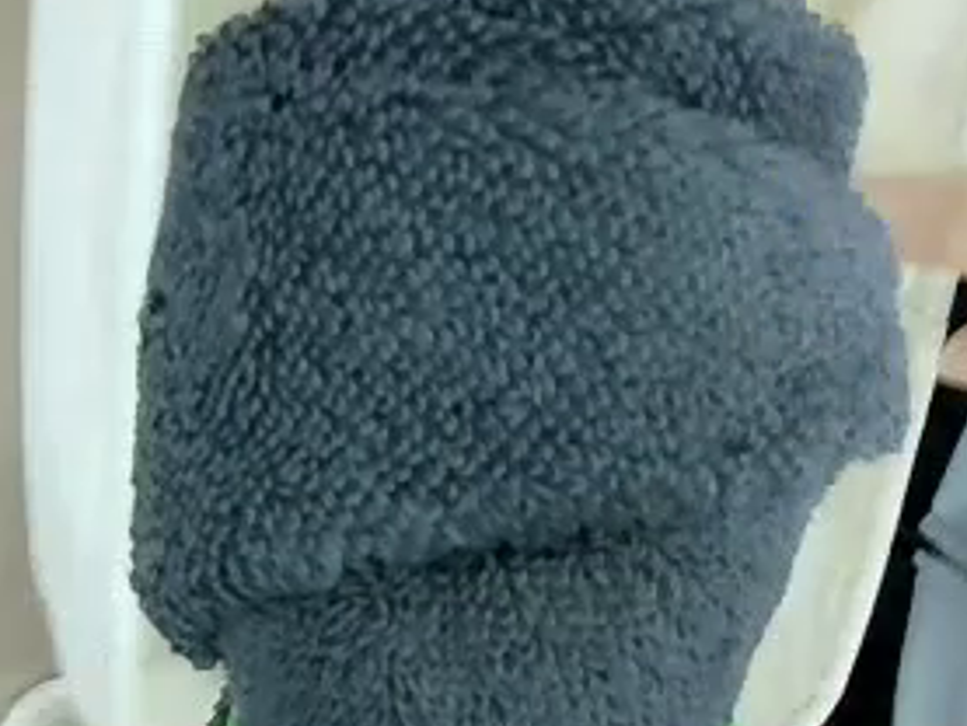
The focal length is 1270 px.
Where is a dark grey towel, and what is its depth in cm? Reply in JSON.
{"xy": [525, 347], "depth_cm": 9.1}
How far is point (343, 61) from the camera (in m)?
0.10
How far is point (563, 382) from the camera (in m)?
0.09
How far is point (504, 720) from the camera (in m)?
0.09
